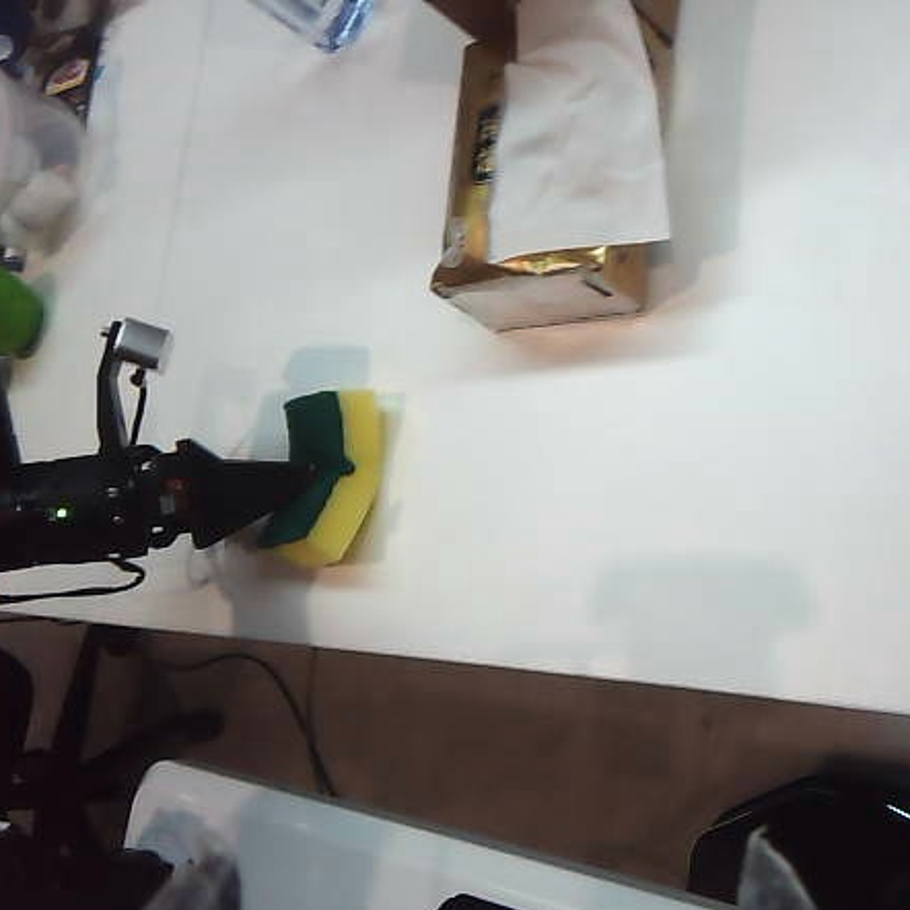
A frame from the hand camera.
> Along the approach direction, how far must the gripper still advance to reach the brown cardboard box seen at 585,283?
Around 35.2cm forward.
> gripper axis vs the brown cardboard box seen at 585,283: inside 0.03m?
No
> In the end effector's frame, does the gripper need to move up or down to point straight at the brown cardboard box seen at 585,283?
Shift down.
